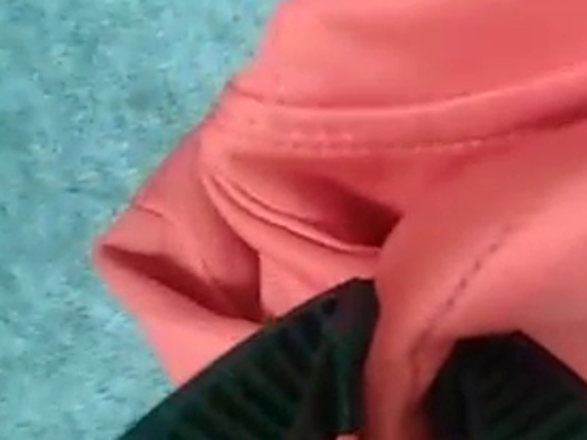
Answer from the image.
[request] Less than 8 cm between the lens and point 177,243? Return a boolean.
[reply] false
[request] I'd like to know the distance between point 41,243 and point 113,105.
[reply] 2.9 cm
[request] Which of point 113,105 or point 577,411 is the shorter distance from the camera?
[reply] point 577,411
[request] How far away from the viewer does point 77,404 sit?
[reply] 18.5 cm
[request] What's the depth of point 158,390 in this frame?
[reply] 18.2 cm
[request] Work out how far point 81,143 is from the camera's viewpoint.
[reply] 16.3 cm
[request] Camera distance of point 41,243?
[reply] 17.2 cm
